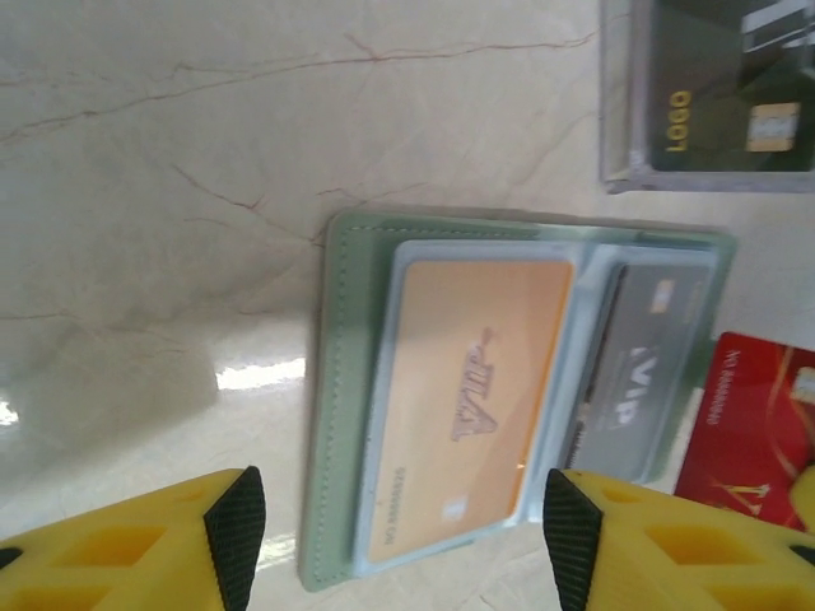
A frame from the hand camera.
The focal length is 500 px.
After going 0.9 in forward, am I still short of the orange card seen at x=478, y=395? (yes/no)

Yes

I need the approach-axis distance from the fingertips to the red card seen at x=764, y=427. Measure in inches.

2.4 in

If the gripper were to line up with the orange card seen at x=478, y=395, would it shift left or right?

Right

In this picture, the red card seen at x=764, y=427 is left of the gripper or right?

Right

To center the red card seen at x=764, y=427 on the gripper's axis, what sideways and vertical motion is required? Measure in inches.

4.7 in right, 1.4 in down

